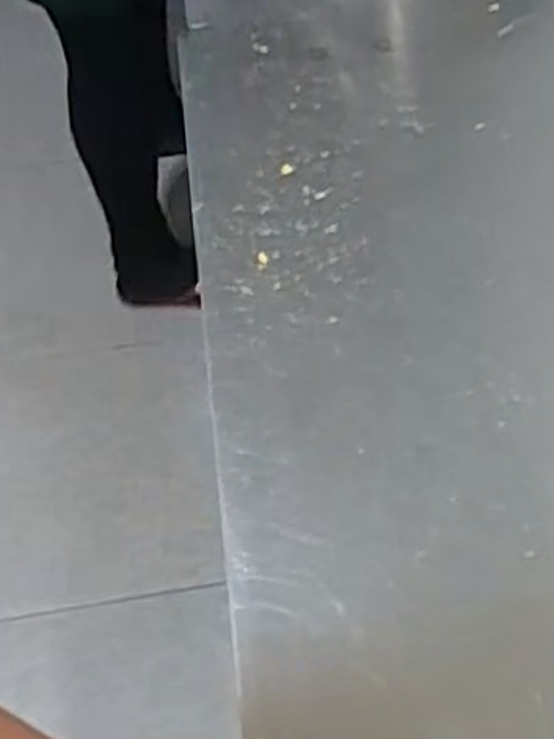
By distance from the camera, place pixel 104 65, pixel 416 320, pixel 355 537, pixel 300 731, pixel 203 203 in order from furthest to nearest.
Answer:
pixel 104 65 > pixel 203 203 > pixel 416 320 > pixel 355 537 > pixel 300 731

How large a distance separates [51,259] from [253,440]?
113.3cm

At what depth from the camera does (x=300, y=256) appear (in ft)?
1.972

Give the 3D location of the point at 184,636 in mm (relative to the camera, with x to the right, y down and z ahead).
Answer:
(-114, 334, 1281)

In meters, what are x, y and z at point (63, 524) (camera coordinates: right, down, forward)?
(-0.289, 0.212, 1.407)

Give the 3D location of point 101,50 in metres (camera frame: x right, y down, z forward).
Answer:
(-0.245, -0.448, 1.439)

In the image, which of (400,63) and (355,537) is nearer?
(355,537)

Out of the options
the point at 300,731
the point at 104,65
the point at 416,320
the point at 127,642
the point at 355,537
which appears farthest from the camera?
the point at 104,65

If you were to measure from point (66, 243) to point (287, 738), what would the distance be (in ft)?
4.103

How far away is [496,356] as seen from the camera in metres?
0.551

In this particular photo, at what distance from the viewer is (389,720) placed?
463mm

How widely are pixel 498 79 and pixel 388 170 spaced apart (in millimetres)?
99

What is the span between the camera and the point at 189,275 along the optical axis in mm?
1526

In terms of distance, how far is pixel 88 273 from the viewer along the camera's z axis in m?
1.565

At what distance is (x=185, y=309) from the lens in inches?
59.70

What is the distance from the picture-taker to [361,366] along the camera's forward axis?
0.563 m

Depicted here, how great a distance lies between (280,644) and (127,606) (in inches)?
34.59

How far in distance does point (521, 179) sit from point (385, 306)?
0.121m

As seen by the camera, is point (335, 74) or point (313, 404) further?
point (335, 74)

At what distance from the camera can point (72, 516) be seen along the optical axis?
1.412 meters

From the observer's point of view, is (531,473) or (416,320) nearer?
(531,473)

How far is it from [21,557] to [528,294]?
1002mm

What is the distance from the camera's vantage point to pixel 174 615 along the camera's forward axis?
1305mm
